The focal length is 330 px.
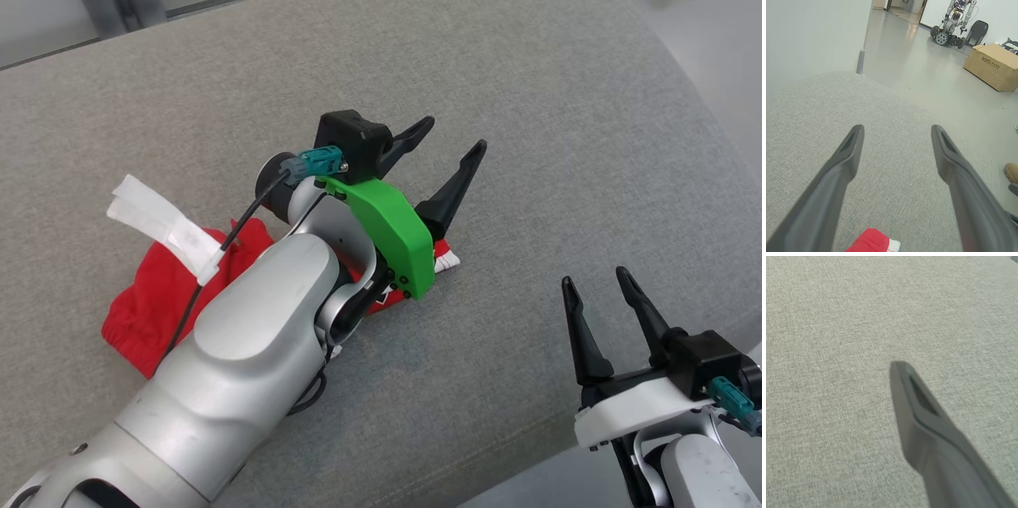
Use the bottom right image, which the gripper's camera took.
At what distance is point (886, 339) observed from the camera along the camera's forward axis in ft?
0.824

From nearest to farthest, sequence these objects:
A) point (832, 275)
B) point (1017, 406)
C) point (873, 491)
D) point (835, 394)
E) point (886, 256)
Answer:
1. point (873, 491)
2. point (835, 394)
3. point (1017, 406)
4. point (832, 275)
5. point (886, 256)

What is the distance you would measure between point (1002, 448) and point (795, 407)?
0.396ft

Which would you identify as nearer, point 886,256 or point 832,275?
point 832,275

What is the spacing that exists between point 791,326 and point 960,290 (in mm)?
161

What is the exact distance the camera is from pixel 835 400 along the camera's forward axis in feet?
0.679

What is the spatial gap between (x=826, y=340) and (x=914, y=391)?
6.13 inches

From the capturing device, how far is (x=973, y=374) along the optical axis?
0.243 meters

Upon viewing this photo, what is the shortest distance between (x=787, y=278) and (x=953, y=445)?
0.260 m

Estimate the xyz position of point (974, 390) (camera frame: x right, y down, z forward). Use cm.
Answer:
(5.1, 0.5, 23.3)

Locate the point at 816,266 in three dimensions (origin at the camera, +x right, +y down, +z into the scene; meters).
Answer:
(-0.074, -0.115, 0.314)

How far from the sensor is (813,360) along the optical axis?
0.224 m

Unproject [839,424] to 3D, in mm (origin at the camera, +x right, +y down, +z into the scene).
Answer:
(-31, 25, 197)

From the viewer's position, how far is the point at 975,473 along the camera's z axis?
0.246 feet

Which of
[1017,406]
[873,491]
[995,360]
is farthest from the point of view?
[995,360]

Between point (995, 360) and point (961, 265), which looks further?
point (961, 265)

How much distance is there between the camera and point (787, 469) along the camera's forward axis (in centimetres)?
17.4

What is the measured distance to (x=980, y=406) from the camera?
0.226 m

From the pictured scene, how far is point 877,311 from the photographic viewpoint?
274 mm

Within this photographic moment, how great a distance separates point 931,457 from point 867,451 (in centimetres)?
11.3

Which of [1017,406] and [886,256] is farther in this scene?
[886,256]

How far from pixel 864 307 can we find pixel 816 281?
58mm

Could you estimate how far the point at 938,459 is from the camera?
0.258ft
